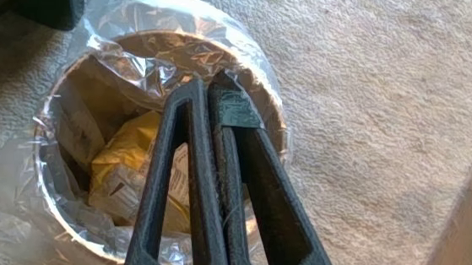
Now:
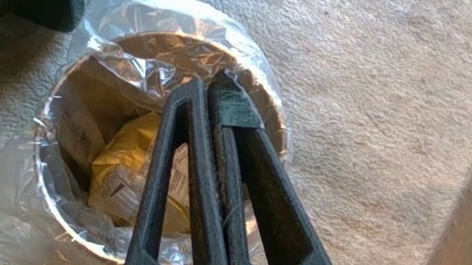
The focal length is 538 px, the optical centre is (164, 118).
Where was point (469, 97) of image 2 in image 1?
[469, 96]
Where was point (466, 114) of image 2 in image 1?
[467, 113]
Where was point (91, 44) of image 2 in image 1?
[91, 43]
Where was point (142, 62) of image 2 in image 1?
[142, 61]
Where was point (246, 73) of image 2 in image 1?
[247, 72]
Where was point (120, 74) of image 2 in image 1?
[120, 73]
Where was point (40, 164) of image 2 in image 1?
[40, 163]
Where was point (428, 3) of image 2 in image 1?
[429, 2]
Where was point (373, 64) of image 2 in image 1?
[374, 63]
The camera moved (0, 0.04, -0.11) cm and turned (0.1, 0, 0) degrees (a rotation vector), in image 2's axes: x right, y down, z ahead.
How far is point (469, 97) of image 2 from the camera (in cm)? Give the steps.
In image 1: (469, 96)
Lens distortion: small
With the camera's turn undone = (469, 96) rotated by (-0.1, 0, 0) degrees = (469, 97)
Parallax in x = 469 - 469 = 0 px, too small to triangulate
Depth by eye ≈ 72.2 cm
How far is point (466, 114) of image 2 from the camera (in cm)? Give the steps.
In image 1: (467, 113)
Lens distortion: small
With the camera's turn undone = (467, 113) rotated by (-0.1, 0, 0) degrees = (467, 114)
Parallax in x = 467 - 466 = 1 px, too small to triangulate
Depth by eye ≈ 71.4 cm
